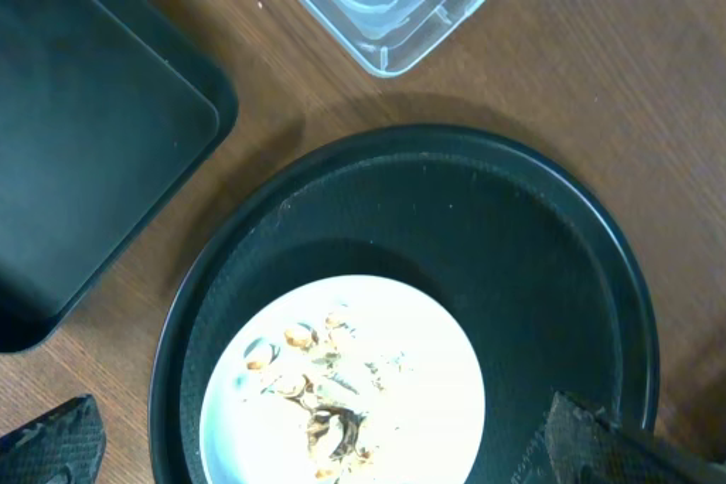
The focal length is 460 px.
Is the black tray at pixel (55,108) closer to the image's left edge than to its right edge?

yes

Suppose a robot must pull the black tray at pixel (55,108), not push it, so it lines up with the image centre. Which side of the black tray at pixel (55,108) should the gripper hold, left or right?

right

